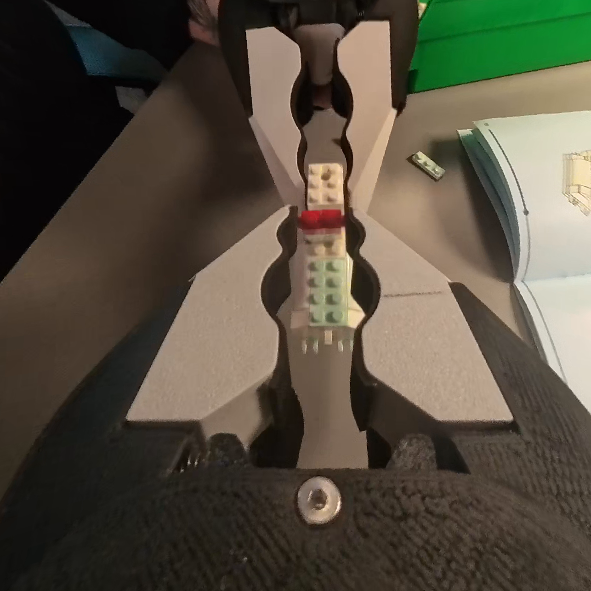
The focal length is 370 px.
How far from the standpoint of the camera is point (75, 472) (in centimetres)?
6.5

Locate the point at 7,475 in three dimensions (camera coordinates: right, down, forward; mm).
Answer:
(-135, 82, 204)

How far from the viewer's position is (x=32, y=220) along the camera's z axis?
0.845 ft

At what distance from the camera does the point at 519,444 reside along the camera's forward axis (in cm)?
6.2

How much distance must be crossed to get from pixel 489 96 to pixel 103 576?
0.337 meters

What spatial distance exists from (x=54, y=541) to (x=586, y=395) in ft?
0.761

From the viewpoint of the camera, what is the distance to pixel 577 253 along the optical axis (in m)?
0.204

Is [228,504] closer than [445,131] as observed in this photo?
Yes

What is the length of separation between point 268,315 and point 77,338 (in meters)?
0.177

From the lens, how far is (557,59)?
0.258m

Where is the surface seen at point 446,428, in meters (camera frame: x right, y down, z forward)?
(0.026, 0.022, 0.065)

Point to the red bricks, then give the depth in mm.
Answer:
(321, 218), 148 mm

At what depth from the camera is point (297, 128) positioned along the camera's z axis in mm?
162

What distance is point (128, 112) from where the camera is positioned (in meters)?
0.365

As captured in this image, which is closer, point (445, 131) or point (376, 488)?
point (376, 488)

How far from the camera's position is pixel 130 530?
2.13 inches

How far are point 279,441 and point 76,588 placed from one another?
15.5cm
